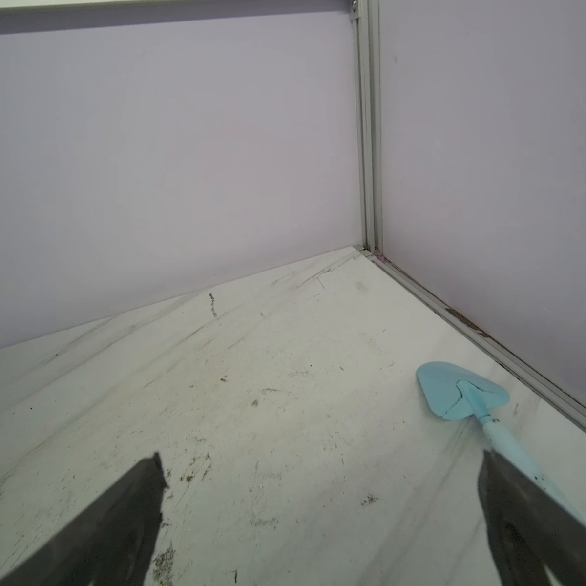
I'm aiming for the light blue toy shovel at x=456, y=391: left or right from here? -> right
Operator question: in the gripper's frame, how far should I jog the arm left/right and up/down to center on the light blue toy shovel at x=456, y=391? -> right: 0.13 m and down: 0.13 m
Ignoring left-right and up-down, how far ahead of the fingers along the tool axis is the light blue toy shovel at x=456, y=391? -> 0.17 m
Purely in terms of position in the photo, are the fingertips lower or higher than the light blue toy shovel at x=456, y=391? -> lower
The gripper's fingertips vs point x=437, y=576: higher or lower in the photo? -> higher
